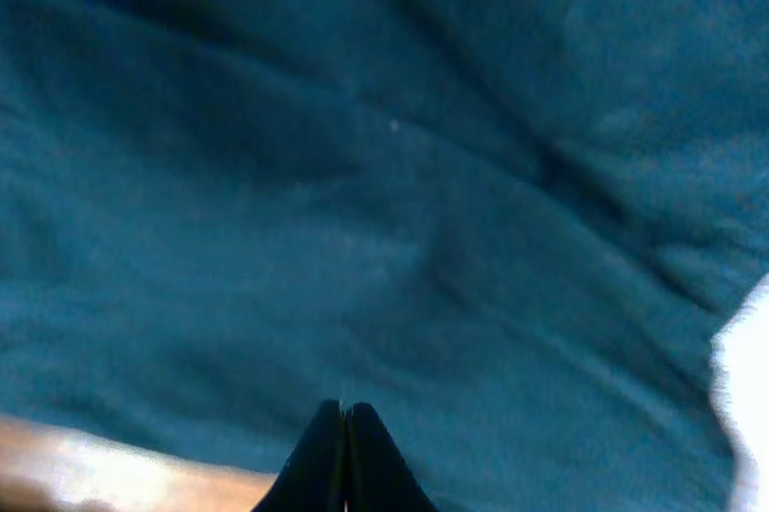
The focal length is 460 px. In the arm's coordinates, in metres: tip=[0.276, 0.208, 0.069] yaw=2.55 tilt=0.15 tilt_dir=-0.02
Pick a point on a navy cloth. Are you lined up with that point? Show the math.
Navy cloth: pixel (432, 208)
Where the gripper would land: (374, 247)
Offset right in the picture ≈ 0.019 m
Offset up in the picture ≈ 0.015 m
Picture right, in the arm's axes = (cos(yaw), sin(yaw)) = (cos(2.55), sin(2.55)) = (-0.830, 0.558)
Picture up, in the arm's axes = (-sin(yaw), cos(yaw)) = (-0.558, -0.830)
Move = offset right × picture right + offset up × picture up = 0.019 × (-0.830, 0.558) + 0.015 × (-0.558, -0.830) = (-0.024, -0.002) m
Target = tip + move = (0.276, 0.208) + (-0.024, -0.002) = (0.252, 0.206) m
Length of the move = √((-0.024)² + (-0.002)²) = 0.024 m
Lined up (within 0.02 m)? 0.024 ≥ 0.02, so no
